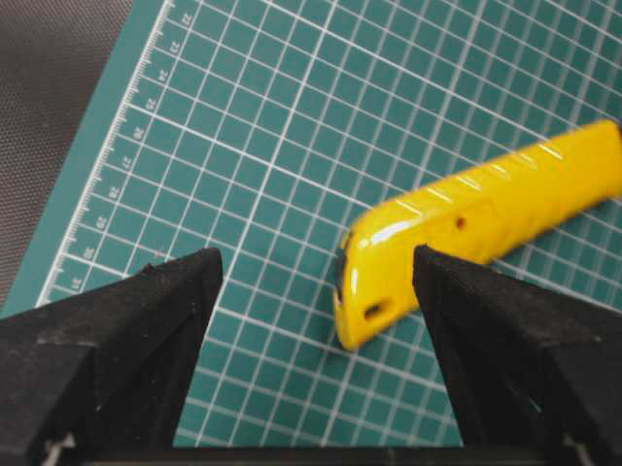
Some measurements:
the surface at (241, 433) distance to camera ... 22.2 centimeters.
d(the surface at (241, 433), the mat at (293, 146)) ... 10.3 centimeters.
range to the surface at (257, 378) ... 22.4 centimeters.
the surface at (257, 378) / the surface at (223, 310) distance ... 2.7 centimeters.
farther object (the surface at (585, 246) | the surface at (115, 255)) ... The surface at (585, 246).
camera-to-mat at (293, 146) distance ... 22.5 centimeters.
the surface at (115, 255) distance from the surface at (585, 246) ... 18.3 centimeters.
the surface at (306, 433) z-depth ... 22.9 centimeters.
